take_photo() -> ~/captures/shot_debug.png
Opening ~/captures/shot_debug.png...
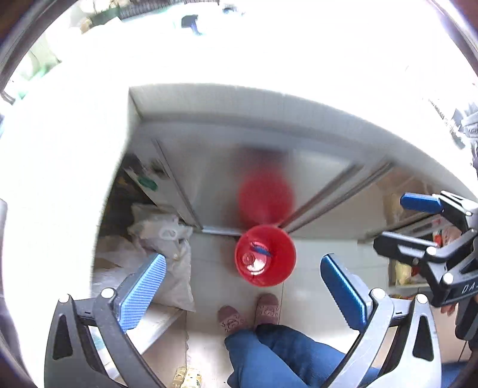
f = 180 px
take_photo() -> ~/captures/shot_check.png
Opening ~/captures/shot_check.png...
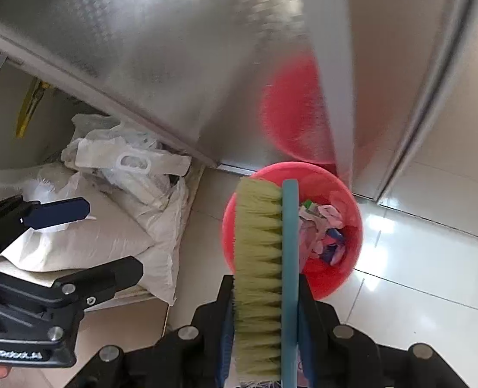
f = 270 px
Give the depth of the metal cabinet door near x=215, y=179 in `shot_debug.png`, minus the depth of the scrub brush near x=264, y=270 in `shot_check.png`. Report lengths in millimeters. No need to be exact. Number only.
213
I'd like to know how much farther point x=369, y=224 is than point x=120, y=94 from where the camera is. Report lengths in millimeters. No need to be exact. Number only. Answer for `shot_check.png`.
248
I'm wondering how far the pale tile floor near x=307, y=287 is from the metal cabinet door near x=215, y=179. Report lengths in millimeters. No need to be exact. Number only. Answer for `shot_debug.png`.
757
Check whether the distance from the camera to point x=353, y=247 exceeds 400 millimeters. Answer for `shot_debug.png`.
yes
